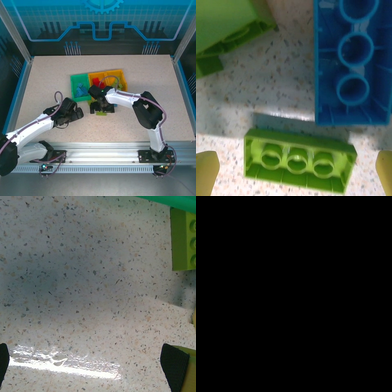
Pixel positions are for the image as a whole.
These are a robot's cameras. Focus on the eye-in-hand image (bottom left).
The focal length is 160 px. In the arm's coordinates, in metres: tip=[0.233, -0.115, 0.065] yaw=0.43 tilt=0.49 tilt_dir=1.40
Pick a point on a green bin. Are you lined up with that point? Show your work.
Green bin: pixel (189, 202)
Where the gripper would land: (67, 327)
Error right in the picture ≈ 0.097 m
Error up in the picture ≈ 0.108 m
Picture right, in the arm's axes = (cos(yaw), sin(yaw)) = (cos(0.43), sin(0.43)) = (0.909, 0.417)
Picture up, in the arm's axes = (-sin(yaw), cos(yaw)) = (-0.417, 0.909)
Move = error right × picture right + error up × picture up = 0.097 × (0.909, 0.417) + 0.108 × (-0.417, 0.909) = (0.043, 0.139) m
Target = tip + move = (0.233, -0.115) + (0.043, 0.139) = (0.276, 0.024) m
Distance to move = √(0.043² + 0.139²) = 0.145 m
Lined up (within 0.02 m)? 0.145 ≥ 0.02, so no
